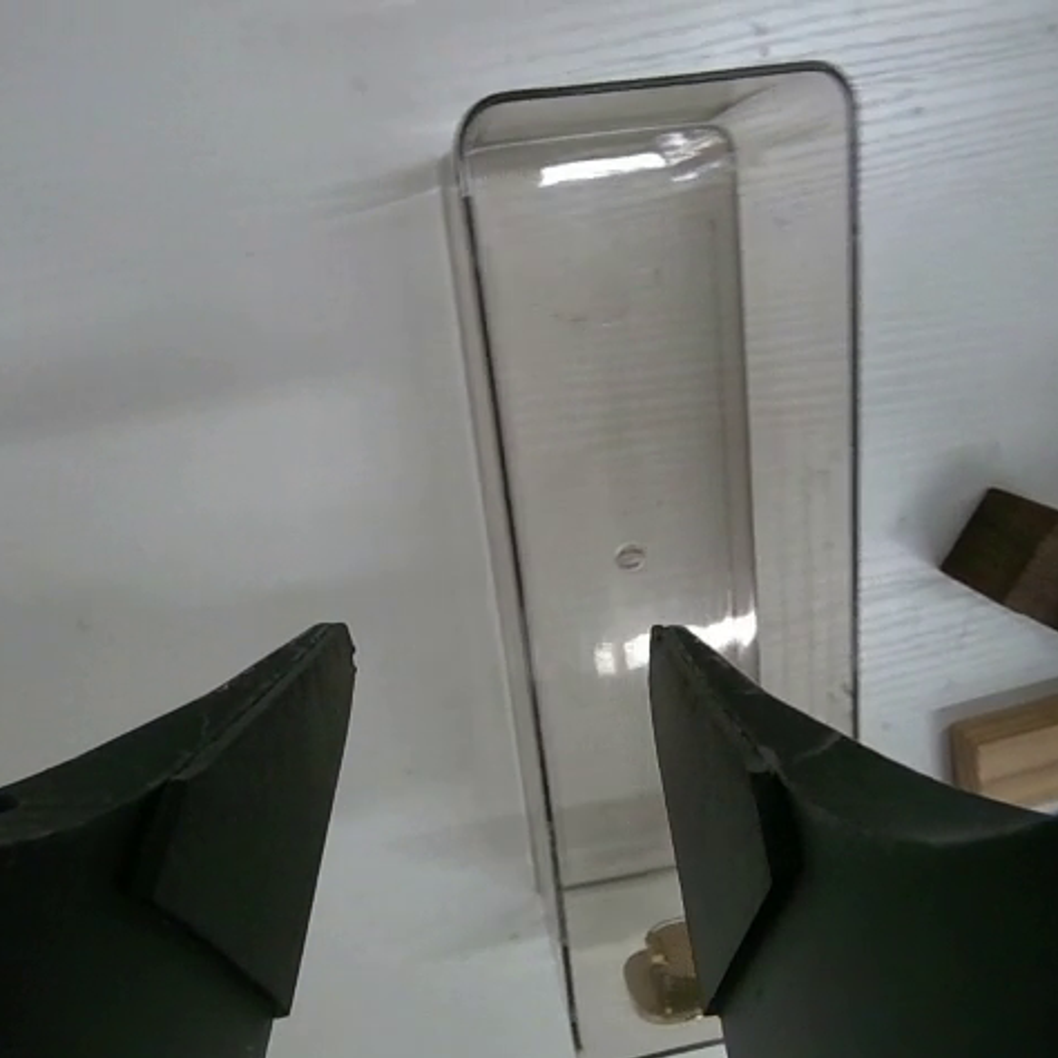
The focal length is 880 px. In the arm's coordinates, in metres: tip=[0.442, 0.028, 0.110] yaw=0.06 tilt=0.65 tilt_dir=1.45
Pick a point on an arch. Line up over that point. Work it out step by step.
Arch: at (1021, 552)
Spot straight below the gripper: (462, 523)
Offset right in the image ≈ 0.155 m
Offset up in the image ≈ -0.010 m
Image right, in the arm's axes = (cos(yaw), sin(yaw)) = (cos(0.06), sin(0.06)) = (0.998, 0.060)
Image up, in the arm's axes = (-sin(yaw), cos(yaw)) = (-0.060, 0.998)
Move = offset right * image right + offset up * image up = 0.155 * (0.998, 0.060) + (-0.010) * (-0.060, 0.998) = (0.155, -0.001) m
New position = tip + move = (0.442, 0.028) + (0.155, -0.001) = (0.597, 0.027) m
Length of the move = sqrt(0.155^2 + (-0.001)^2) = 0.155 m
Lined up already (within 0.02 m)? 0.155 >= 0.02, so no
